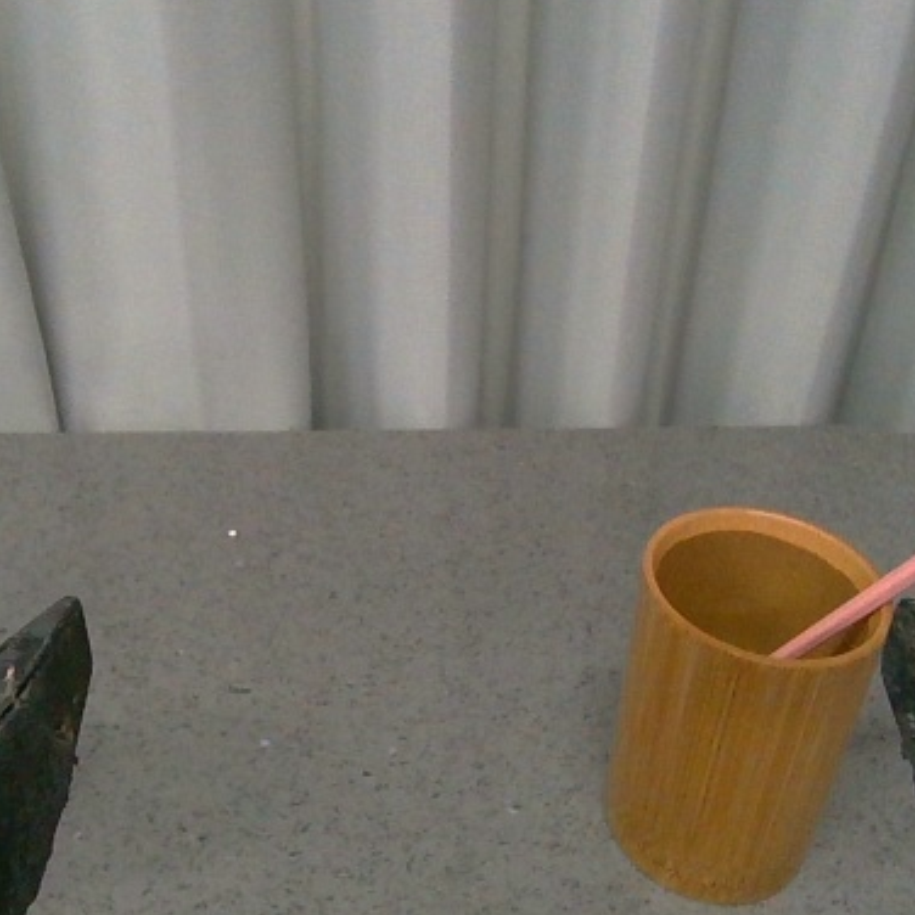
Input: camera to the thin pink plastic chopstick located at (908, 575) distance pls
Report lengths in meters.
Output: 0.317
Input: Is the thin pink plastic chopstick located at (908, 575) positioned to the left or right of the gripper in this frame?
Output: right
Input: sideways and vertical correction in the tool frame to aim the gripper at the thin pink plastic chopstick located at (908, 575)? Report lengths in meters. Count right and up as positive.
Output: (0.163, -0.137)
